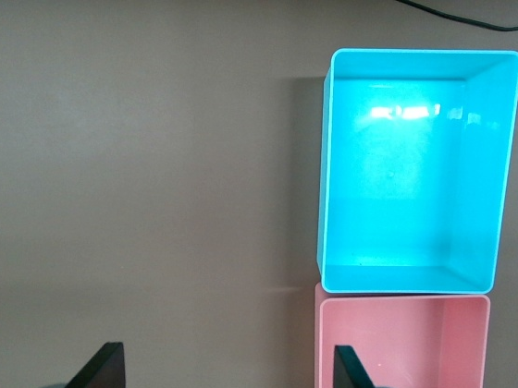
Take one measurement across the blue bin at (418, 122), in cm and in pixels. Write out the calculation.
Physical size ~ 32.2 cm
Edges: (414, 292), (423, 50)
Size in pixels = sqrt((423 - 414)**2 + (292 - 50)**2) = 242 px
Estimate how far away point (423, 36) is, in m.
0.536
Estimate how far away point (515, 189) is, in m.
0.572
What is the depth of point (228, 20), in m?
0.533
